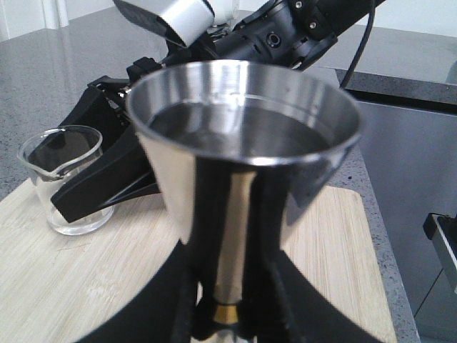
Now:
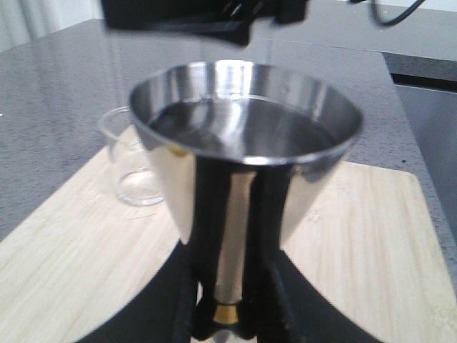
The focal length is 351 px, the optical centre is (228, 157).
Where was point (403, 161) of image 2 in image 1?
[349, 178]
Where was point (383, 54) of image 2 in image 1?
[336, 71]
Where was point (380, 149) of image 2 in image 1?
hidden
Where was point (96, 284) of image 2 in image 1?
[13, 325]
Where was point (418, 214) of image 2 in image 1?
[359, 233]
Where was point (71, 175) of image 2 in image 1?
[1, 199]
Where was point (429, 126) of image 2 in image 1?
[381, 140]
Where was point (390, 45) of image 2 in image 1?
[342, 61]
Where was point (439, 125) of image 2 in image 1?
[390, 138]
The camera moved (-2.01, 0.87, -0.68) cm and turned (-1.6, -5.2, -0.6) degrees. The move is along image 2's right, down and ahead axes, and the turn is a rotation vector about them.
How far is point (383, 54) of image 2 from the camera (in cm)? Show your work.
In image 1: (336, 71)
Lens distortion: small
Without the rotation = (336, 71) rotated by (1.6, 5.2, 0.6) degrees = (374, 59)
Parallax in x = 374 - 383 = -9 px, too small to triangulate
Depth ≈ 72.3 cm
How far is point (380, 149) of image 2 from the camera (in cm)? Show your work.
In image 1: hidden, so can't triangulate
Depth ≈ 38.9 cm
